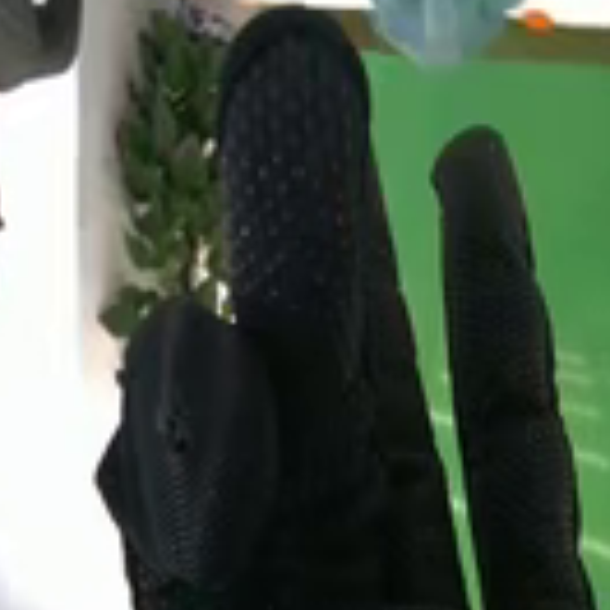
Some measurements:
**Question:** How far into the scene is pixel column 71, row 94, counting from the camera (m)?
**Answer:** 2.77

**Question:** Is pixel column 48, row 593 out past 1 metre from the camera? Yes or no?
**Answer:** Yes

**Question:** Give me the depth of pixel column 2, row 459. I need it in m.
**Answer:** 2.94

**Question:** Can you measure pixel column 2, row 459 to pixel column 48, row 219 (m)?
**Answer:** 0.77

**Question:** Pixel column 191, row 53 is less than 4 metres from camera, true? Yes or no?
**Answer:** Yes

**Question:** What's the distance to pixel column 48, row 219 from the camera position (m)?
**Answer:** 2.82

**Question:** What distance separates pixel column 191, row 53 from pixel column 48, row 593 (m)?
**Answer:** 1.74

